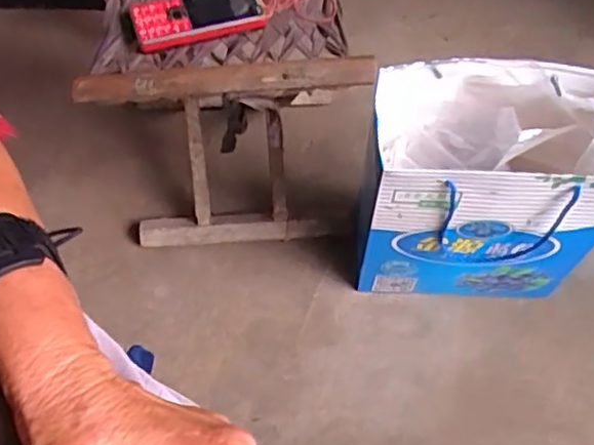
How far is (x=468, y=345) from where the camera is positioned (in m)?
0.81

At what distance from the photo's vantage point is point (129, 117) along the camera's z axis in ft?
3.41

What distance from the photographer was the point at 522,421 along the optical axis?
76.4cm

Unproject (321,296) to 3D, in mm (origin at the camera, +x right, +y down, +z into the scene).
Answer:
(31, 94, 850)

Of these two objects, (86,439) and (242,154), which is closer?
(86,439)

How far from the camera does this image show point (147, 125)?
3.333 feet

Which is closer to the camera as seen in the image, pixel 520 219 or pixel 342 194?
pixel 520 219

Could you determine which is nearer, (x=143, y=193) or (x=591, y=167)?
(x=591, y=167)

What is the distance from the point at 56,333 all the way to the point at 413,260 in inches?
20.95

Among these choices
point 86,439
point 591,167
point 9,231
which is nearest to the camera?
point 86,439

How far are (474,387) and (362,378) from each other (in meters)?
0.13

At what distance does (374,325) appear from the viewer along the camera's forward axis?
82.9 centimetres

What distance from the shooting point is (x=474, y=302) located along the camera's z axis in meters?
0.84

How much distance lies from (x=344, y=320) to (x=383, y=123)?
0.26 metres

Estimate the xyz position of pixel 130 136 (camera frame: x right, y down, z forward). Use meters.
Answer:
(-0.252, -0.130, 1.010)

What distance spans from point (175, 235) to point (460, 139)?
410 mm

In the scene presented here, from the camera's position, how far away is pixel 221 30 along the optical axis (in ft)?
2.11

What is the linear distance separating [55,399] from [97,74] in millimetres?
411

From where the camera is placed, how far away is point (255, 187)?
0.96 meters

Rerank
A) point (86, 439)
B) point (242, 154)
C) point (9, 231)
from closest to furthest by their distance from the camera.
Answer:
point (86, 439) < point (9, 231) < point (242, 154)

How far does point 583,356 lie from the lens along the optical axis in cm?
80.3

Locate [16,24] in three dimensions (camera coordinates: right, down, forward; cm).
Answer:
(-46.2, -32.7, 109.1)

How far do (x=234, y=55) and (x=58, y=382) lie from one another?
43.2 cm
